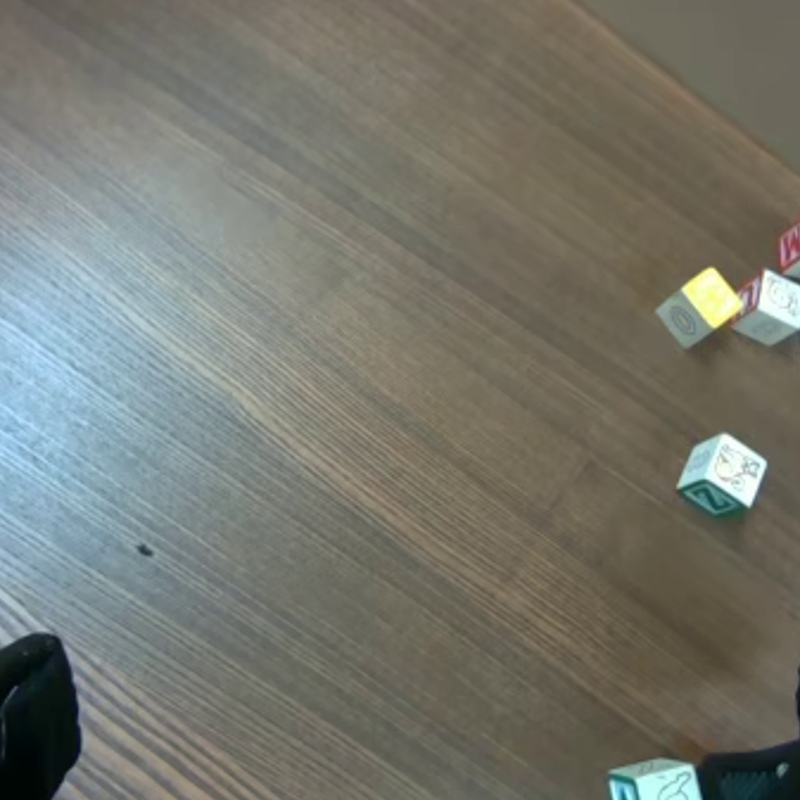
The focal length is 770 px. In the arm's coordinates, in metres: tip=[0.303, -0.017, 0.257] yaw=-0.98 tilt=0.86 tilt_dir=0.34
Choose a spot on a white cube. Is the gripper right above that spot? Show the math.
White cube: at (654, 789)
Spot straight below the gripper: (278, 695)
Error right in the image ≈ 0.162 m
Error up in the image ≈ -0.038 m
Image right, in the arm's axes = (cos(yaw), sin(yaw)) = (cos(-0.98), sin(-0.98)) = (0.557, -0.830)
Image up, in the arm's axes = (-sin(yaw), cos(yaw)) = (0.830, 0.557)
Move = error right * image right + error up * image up = 0.162 * (0.557, -0.830) + (-0.038) * (0.830, 0.557) = (0.059, -0.156) m
Goal = tip + move = (0.303, -0.017) + (0.059, -0.156) = (0.362, -0.173) m
Length of the move = sqrt(0.059^2 + (-0.156)^2) = 0.167 m
Lined up (within 0.02 m)? 0.167 >= 0.02, so no
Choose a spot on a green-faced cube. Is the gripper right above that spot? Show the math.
Green-faced cube: at (727, 468)
Spot straight below the gripper: (278, 695)
Error right in the image ≈ 0.219 m
Error up in the image ≈ 0.113 m
Image right, in the arm's axes = (cos(yaw), sin(yaw)) = (cos(-0.98), sin(-0.98)) = (0.557, -0.830)
Image up, in the arm's axes = (-sin(yaw), cos(yaw)) = (0.830, 0.557)
Move = error right * image right + error up * image up = 0.219 * (0.557, -0.830) + 0.113 * (0.830, 0.557) = (0.216, -0.119) m
Goal = tip + move = (0.303, -0.017) + (0.216, -0.119) = (0.519, -0.136) m
Length of the move = sqrt(0.216^2 + (-0.119)^2) = 0.247 m
Lined up (within 0.02 m)? 0.247 >= 0.02, so no
